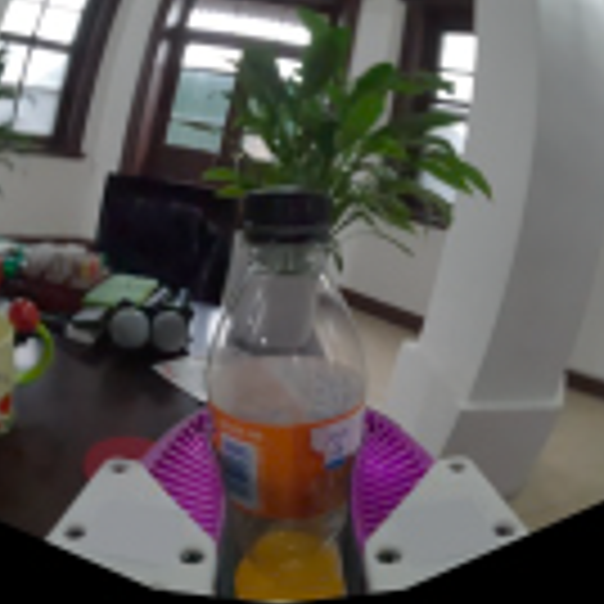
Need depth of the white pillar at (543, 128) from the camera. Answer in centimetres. Looks like 85.2 cm.
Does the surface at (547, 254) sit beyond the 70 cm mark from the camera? Yes.
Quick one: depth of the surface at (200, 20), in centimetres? It's 285.8 cm away.
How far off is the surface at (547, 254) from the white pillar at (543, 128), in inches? Looks like 14.1 in.
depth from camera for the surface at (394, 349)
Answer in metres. Around 2.767 m.
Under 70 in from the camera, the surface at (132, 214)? Yes.
